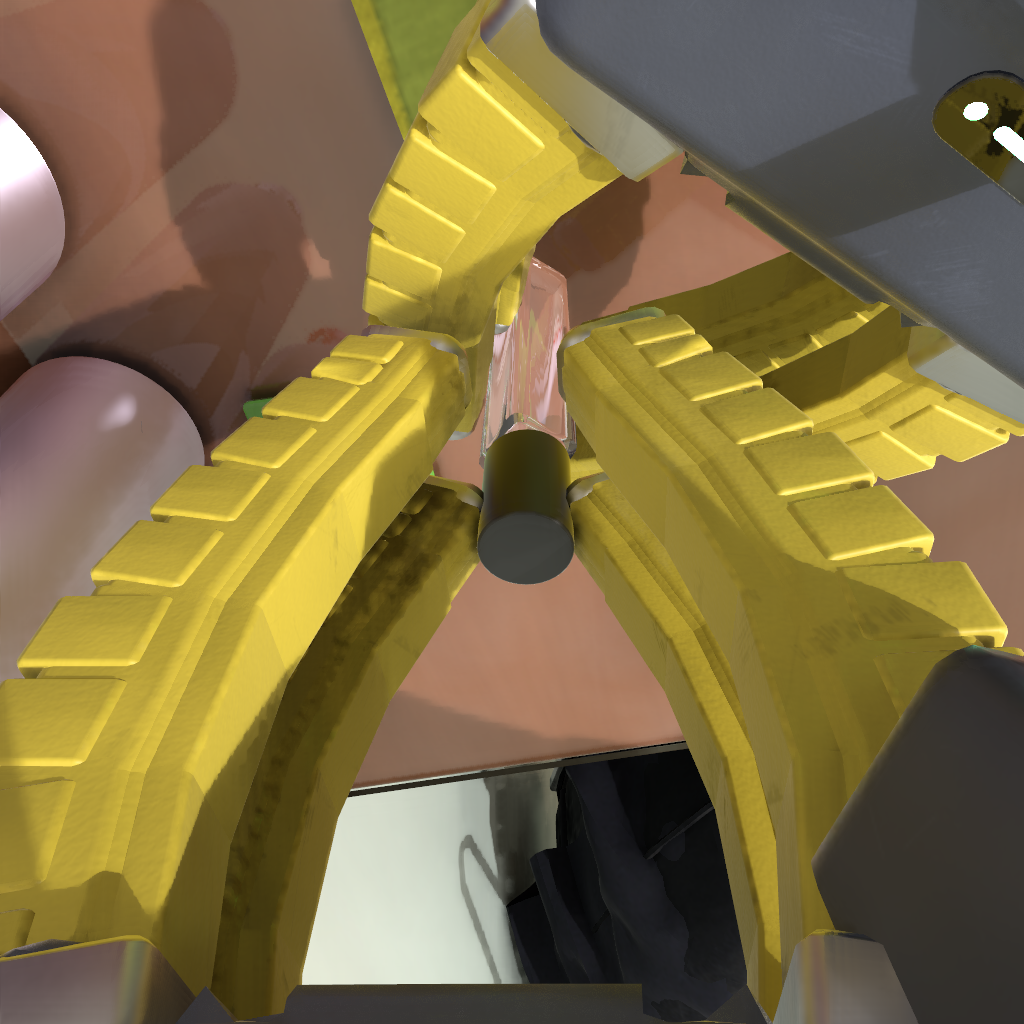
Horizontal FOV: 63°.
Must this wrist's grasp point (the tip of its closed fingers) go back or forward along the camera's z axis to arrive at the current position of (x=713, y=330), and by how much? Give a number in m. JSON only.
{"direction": "forward", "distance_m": 0.026}

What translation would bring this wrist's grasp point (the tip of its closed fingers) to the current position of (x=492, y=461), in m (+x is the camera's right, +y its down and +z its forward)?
(-0.005, 0.002, 0.011)

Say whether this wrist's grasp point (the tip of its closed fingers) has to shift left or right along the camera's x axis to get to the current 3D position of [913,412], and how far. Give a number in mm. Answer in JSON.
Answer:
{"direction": "right", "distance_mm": 59}

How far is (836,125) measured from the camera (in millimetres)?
81

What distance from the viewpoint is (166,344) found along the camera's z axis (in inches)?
9.99

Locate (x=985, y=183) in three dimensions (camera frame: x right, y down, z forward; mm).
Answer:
(47, -32, 82)

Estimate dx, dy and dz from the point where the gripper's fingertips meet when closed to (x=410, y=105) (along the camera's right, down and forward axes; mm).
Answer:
(-27, -88, 57)

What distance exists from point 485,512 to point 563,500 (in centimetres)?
1.4

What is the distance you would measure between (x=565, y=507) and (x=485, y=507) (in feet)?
0.047

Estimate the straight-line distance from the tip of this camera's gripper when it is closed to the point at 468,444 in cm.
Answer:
12.9

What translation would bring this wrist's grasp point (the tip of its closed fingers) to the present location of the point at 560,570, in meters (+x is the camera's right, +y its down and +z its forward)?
(0.007, 0.022, 0.002)

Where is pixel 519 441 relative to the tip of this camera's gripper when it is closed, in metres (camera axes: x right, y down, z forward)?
(0.000, -0.002, 0.011)

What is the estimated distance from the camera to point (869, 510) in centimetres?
9.0

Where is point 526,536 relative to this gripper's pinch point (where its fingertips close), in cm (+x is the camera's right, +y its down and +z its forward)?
(0.1, 1.6, -0.3)

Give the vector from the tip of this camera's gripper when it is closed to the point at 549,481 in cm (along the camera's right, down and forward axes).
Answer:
(0.5, 0.6, 0.2)

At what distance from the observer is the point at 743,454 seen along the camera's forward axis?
0.101m

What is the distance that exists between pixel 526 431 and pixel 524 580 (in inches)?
1.17

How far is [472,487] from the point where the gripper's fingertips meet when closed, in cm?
1.3

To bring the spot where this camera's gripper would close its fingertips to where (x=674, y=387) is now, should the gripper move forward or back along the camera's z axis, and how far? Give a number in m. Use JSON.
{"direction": "back", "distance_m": 0.032}

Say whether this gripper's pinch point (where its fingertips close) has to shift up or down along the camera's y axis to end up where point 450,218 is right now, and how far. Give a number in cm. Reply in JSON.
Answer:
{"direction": "up", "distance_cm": 3.0}
